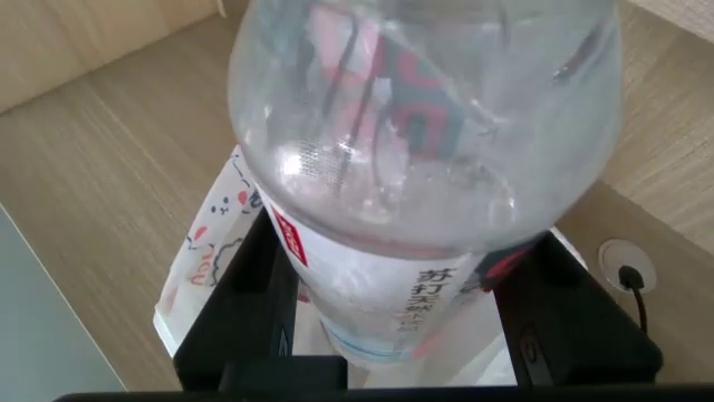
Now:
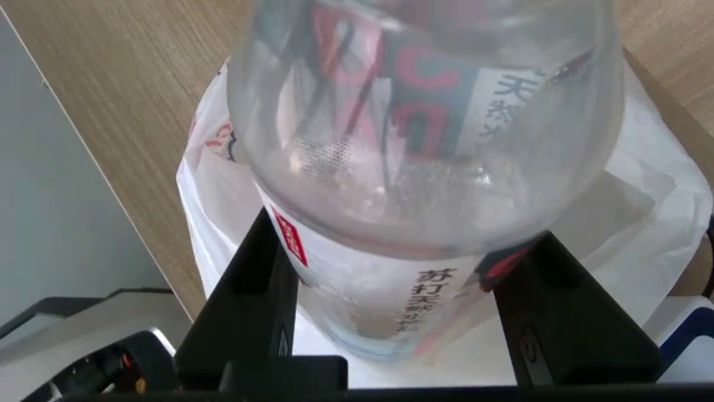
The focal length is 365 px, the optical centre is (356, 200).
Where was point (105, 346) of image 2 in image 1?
out of view
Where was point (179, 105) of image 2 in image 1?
[159, 276]
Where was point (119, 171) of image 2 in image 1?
[115, 345]
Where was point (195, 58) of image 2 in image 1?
[169, 231]
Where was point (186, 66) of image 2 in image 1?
[162, 240]
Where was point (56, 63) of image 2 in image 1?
[60, 262]
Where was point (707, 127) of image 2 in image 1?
[616, 189]
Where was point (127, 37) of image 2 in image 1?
[114, 226]
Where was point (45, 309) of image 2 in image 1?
out of view
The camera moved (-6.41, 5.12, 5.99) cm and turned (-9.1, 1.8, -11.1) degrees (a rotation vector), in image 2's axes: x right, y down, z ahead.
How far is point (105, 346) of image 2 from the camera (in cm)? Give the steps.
Match in image 1: out of view, so can't triangulate
Depth ≈ 64.5 cm
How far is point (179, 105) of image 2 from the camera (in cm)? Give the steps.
Match in image 1: (159, 276)
Lens distortion: small
Corrected for the turn = (159, 276) rotated by (9.1, -1.8, 11.1) degrees = (141, 178)
Disparity in y = 178 − 105 = 73 px
Pixels from centre = 178 − 200 = -22 px
Depth = (focal length × move down − pixels from centre × move ahead) / disparity = (365 × 5.12 − (-22) × 5.99) / 73 = (1868.8 − (-131.78)) / 73 = 2000.58 / 73 = 27.4 cm
